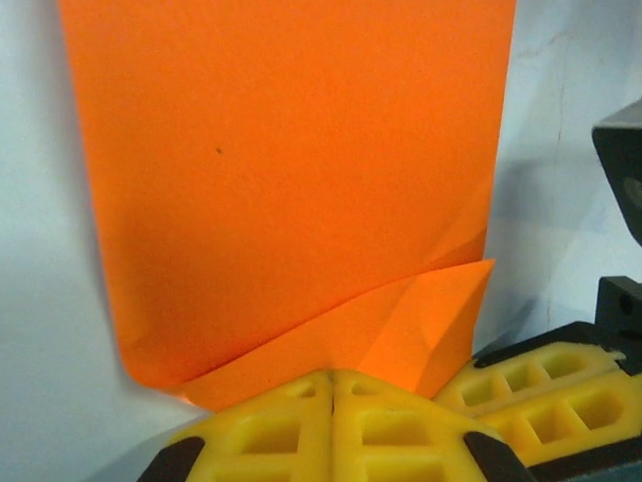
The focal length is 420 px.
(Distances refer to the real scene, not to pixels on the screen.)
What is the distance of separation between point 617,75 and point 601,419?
0.502 ft

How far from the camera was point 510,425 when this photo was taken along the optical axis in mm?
103

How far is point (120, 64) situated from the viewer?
0.178ft

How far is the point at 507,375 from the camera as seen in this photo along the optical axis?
12.1cm

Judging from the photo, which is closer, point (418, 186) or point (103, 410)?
point (103, 410)

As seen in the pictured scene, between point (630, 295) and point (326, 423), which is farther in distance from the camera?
point (630, 295)

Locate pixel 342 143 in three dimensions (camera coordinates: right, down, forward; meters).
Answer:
(0.004, -0.019, 0.083)

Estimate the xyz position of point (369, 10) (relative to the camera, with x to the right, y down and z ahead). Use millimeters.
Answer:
(10, -46, 81)

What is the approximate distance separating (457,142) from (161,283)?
0.267ft

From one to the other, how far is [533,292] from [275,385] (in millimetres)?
121

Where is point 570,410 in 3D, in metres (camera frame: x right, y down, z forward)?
(0.060, 0.041, 0.099)

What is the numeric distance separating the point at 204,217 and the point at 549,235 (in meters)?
0.143

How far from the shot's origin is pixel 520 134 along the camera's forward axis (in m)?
0.132

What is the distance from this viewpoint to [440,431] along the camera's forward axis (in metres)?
0.064

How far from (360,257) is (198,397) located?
43 millimetres

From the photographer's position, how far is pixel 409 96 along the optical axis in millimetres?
92

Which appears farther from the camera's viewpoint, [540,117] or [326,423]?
[540,117]

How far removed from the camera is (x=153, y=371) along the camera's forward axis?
0.218 ft

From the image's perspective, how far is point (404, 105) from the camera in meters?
0.092

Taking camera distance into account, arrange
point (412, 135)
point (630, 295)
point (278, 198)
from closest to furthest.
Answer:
point (278, 198), point (412, 135), point (630, 295)

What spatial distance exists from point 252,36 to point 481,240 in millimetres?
92

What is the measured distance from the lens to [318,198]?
0.081m

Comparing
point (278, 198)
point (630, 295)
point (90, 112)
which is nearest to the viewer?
point (90, 112)
